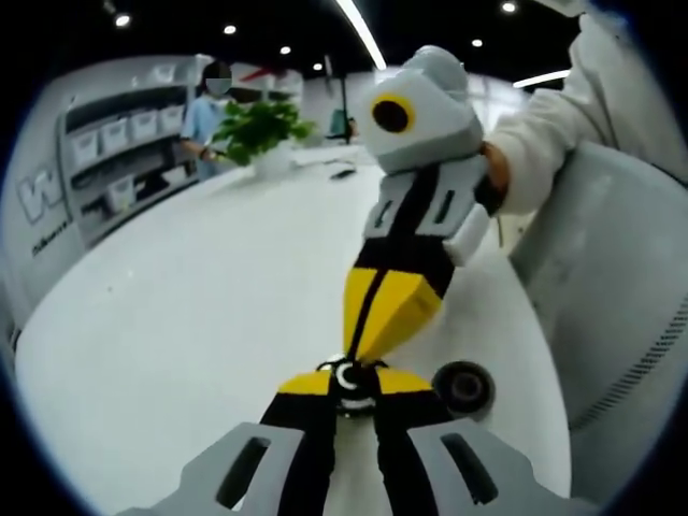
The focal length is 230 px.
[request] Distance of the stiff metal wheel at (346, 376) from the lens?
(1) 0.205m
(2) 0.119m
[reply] 2
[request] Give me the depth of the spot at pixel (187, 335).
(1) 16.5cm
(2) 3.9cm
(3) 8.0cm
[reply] 1
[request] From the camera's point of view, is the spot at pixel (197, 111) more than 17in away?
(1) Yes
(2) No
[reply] 1
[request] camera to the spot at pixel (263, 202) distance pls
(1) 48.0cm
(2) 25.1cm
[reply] 1
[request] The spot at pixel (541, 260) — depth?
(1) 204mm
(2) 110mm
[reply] 1
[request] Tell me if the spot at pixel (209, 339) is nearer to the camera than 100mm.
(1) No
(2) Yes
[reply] 1
